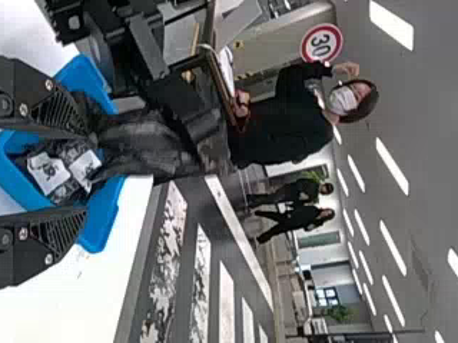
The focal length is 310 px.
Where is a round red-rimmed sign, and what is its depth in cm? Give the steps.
Location: (321, 45)
Edge pixels: (303, 40), (341, 45)
Span in the image = sqrt((341 - 303)^2 + (45 - 40)^2) = 38 px
Physical span ≈ 41.6 cm
Depth = focal length * physical span / span in the image = 310 * 41.6 / 38 = 339.4 cm
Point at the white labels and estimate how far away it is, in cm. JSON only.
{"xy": [47, 172], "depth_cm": 48.3}
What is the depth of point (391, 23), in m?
4.09
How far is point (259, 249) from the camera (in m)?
6.82
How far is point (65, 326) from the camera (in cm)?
48.8
